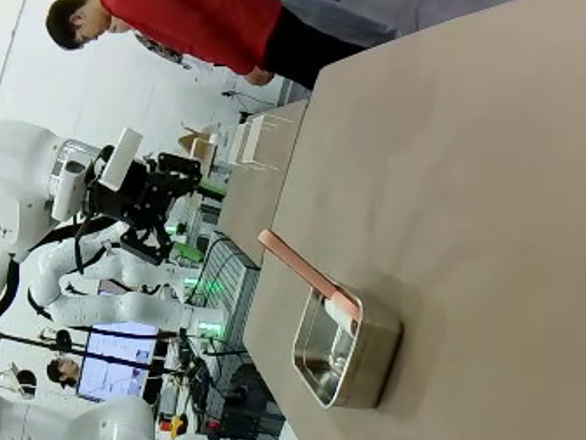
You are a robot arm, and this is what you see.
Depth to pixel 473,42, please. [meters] 0.690 meters from the camera.
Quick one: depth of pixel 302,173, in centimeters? Approximately 121.4 centimeters.
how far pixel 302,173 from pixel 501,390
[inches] Best guess: 30.8 inches.
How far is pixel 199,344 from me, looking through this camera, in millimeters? Depth: 2349 millimeters.
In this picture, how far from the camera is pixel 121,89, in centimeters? The depth is 431.3 centimeters.
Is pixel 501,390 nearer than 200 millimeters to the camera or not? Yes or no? No
